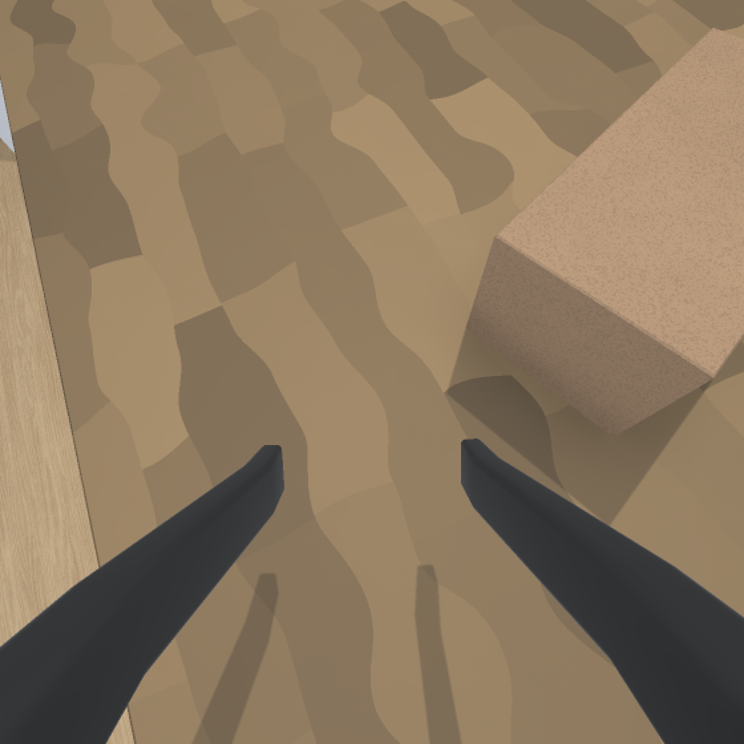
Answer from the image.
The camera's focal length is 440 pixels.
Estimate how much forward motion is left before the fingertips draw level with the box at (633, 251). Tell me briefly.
Roughly 33mm ahead of the tips.
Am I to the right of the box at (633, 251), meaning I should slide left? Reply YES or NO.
NO.
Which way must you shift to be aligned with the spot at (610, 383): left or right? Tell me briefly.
That's right.
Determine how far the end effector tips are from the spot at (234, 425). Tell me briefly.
Looks like 107mm.
